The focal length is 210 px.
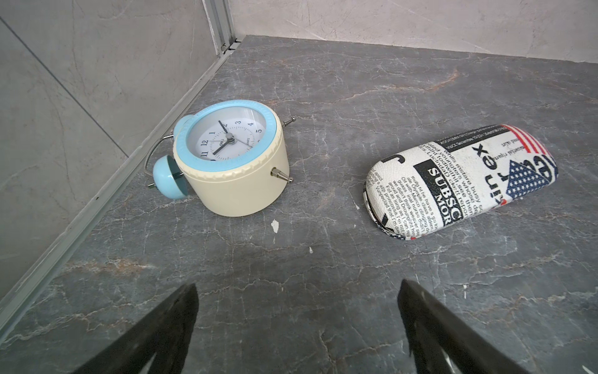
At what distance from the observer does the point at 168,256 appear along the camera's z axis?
0.519ft

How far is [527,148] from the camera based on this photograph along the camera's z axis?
0.538 ft

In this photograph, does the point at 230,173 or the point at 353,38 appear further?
the point at 353,38

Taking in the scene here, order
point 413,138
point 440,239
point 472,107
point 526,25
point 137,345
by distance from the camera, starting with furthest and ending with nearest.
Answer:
point 526,25 > point 472,107 > point 413,138 > point 440,239 > point 137,345

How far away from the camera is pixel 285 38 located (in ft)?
1.211

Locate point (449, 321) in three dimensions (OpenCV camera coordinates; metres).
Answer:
(0.050, 0.044, 0.069)

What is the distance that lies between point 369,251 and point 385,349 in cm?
5.5

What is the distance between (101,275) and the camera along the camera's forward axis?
151 millimetres

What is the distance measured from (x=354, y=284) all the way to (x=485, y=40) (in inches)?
16.56

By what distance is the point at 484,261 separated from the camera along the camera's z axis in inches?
5.97

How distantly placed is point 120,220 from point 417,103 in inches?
12.97

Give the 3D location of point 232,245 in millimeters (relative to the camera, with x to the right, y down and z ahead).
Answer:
(-51, 48, 162)

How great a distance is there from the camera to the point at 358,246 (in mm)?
159

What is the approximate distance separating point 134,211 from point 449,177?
0.252 meters

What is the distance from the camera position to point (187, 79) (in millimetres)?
348

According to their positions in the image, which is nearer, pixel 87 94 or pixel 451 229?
pixel 451 229

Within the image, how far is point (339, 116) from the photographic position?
0.805 ft

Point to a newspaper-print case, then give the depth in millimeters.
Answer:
(460,181), 148 millimeters
